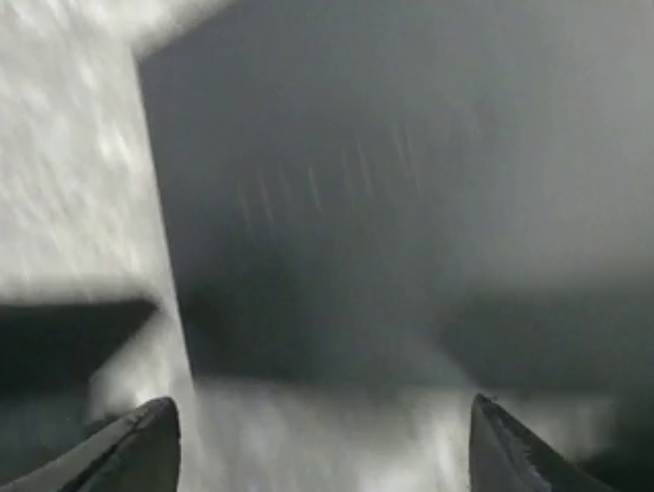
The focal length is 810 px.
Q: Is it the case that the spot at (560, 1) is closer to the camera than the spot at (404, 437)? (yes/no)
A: yes
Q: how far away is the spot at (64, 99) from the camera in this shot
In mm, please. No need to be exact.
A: 347
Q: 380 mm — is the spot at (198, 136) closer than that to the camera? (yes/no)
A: yes
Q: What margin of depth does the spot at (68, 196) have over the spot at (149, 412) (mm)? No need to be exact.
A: 230
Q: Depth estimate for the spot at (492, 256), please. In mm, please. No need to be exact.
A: 144
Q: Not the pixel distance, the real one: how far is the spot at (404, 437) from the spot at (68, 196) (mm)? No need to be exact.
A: 215
